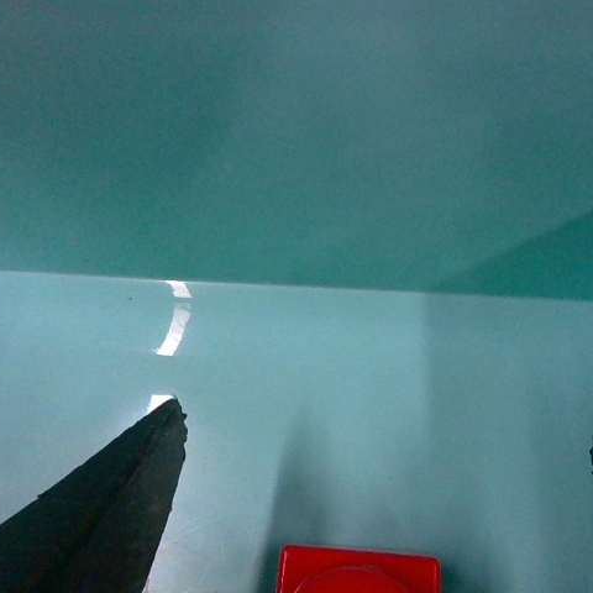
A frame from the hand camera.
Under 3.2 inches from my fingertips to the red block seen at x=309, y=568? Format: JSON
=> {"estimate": true}
